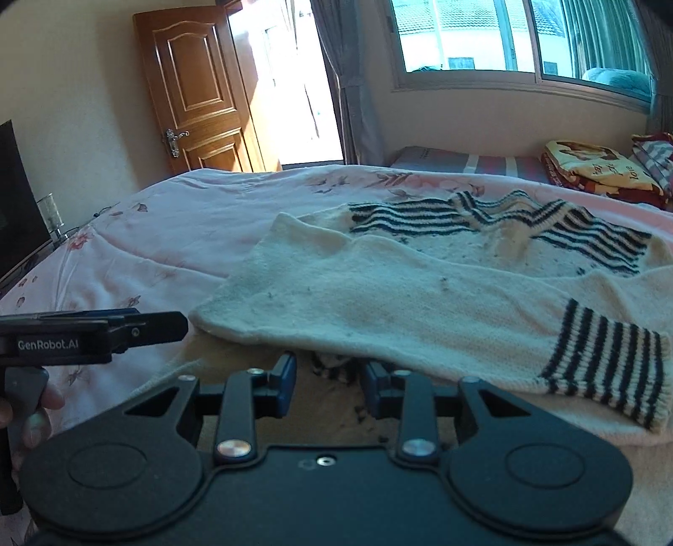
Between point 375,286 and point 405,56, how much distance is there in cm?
198.4

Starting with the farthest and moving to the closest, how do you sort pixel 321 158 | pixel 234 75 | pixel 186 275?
pixel 321 158
pixel 234 75
pixel 186 275

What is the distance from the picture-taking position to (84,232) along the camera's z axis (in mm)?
500

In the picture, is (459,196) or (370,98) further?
(370,98)

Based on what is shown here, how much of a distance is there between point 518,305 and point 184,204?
1.867 ft

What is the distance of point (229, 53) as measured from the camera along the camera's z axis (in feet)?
6.05

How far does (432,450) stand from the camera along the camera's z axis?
0.06 metres

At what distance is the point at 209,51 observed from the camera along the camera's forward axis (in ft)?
5.60

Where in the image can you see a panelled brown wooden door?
(198, 88)

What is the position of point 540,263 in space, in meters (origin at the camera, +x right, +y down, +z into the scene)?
(0.176, -0.018, 0.217)

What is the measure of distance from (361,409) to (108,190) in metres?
2.09

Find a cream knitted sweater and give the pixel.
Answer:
(379, 298)

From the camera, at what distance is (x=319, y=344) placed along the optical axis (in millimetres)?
168

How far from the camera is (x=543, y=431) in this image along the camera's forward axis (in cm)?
5.4

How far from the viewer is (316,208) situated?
1.314ft

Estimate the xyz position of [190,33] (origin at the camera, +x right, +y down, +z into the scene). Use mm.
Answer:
(-992, -1806, 1521)

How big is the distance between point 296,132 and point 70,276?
127.88 inches

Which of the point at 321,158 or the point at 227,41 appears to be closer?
the point at 227,41

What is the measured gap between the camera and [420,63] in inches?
60.52
